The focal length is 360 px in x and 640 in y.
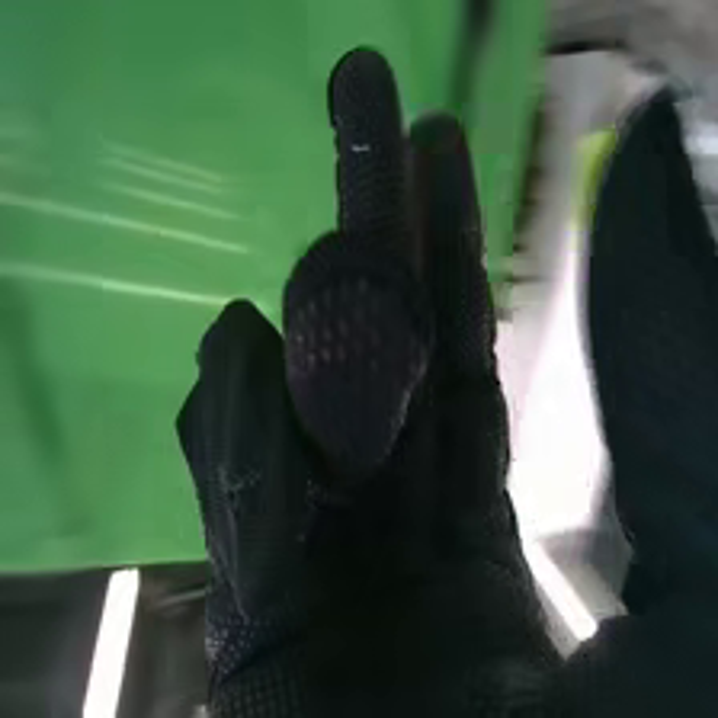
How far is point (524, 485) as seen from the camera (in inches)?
122.24

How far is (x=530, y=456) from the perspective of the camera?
9.942 ft

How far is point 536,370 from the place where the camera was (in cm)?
289.5

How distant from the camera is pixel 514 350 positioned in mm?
3025

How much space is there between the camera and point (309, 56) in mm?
998

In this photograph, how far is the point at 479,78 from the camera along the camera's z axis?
1.191 meters

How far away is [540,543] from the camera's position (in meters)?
3.081

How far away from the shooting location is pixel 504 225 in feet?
4.533

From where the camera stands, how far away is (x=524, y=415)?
3.031 meters
